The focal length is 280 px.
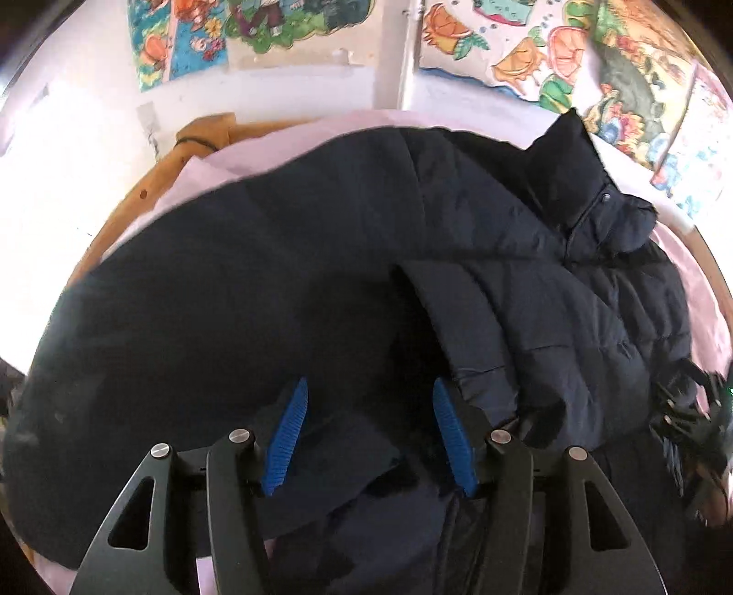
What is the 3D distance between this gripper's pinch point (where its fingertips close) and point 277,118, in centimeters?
46.8

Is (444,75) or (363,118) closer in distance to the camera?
(444,75)

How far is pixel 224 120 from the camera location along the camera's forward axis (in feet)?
1.237

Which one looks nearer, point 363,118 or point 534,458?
point 534,458

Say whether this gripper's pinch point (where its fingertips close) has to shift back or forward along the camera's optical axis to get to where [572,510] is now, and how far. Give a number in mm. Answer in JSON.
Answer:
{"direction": "back", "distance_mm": 87}

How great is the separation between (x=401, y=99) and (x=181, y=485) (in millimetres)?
485

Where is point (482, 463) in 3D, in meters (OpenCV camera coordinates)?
(0.032, 0.043, 0.068)

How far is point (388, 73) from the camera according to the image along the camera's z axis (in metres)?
0.314

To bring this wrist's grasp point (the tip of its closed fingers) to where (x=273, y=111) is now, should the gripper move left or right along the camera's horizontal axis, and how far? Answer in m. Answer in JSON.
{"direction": "left", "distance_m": 0.160}

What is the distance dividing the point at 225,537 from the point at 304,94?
19.80 inches

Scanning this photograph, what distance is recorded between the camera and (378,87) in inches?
13.20

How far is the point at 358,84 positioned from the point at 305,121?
111 mm

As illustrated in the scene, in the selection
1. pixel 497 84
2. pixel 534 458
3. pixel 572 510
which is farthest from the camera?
pixel 497 84

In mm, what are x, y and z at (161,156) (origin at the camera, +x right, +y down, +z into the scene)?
(-452, -338, 433)

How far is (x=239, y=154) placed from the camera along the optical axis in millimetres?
311

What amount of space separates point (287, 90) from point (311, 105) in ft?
0.164

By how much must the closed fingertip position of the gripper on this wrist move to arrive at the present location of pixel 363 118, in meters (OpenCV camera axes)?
(-0.008, -0.329, 0.235)

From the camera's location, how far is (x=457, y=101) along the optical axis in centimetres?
34.7

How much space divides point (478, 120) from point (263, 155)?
33.8 cm

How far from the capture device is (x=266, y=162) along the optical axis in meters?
0.294

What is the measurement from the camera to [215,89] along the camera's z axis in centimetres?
32.4

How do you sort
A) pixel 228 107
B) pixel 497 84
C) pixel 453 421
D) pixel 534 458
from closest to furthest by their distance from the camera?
pixel 534 458
pixel 453 421
pixel 497 84
pixel 228 107

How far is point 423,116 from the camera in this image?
1.214 feet

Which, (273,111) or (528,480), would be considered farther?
(273,111)

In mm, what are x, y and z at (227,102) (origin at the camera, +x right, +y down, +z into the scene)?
(-244, -359, 350)

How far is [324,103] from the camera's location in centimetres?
36.4

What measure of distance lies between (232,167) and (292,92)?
0.181 metres
